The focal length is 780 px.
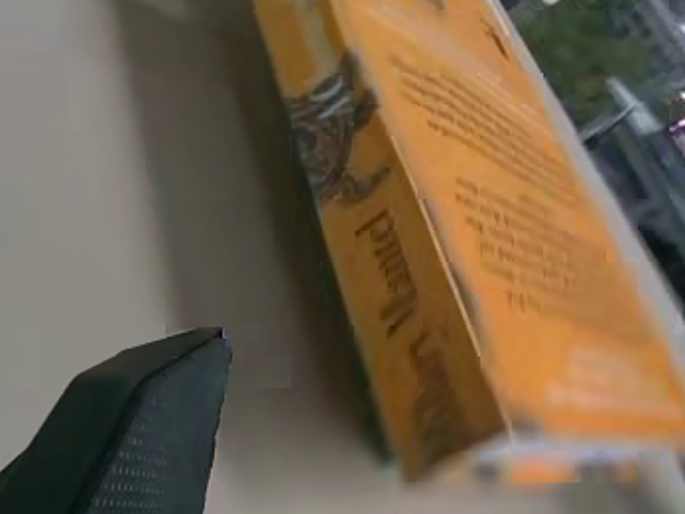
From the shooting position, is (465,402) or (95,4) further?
(95,4)

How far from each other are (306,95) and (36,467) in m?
0.171

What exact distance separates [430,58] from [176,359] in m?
0.195

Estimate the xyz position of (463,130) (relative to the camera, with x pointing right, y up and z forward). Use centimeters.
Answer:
(3.9, 4.0, 24.6)

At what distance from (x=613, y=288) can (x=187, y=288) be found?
0.165 metres

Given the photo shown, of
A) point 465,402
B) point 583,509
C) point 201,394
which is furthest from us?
point 583,509

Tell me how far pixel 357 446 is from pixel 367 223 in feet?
0.216

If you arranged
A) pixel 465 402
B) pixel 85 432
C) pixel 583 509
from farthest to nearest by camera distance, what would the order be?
pixel 583 509 > pixel 465 402 > pixel 85 432

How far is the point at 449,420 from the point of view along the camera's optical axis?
0.172 meters

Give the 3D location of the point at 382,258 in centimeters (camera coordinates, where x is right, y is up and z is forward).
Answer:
(1.1, -0.1, 19.4)

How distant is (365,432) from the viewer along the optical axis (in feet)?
0.741

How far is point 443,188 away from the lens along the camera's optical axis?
20.9cm

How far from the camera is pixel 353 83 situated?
0.215 m

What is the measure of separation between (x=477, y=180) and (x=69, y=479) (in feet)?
0.602

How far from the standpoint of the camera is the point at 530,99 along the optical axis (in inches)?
13.50

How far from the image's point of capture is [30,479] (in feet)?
0.219

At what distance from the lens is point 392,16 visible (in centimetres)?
25.6

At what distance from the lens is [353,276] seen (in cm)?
19.8

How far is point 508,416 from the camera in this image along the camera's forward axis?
0.543ft

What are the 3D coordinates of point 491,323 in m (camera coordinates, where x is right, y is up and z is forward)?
(0.036, -0.016, 0.186)

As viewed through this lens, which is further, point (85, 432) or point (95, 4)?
point (95, 4)

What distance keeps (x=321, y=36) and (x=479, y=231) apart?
7.2 cm

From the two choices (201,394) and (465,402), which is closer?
(201,394)
